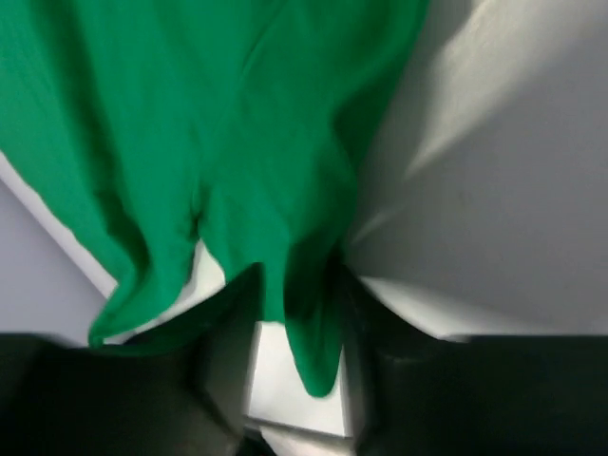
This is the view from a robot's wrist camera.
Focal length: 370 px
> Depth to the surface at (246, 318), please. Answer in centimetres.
11.5 centimetres.
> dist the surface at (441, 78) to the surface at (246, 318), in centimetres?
8.5 centimetres.
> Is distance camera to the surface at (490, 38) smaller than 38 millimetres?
No.
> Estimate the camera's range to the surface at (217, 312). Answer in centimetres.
9.4 centimetres.
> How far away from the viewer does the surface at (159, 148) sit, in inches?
7.3 inches.
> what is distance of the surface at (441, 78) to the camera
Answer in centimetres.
8.3 centimetres.
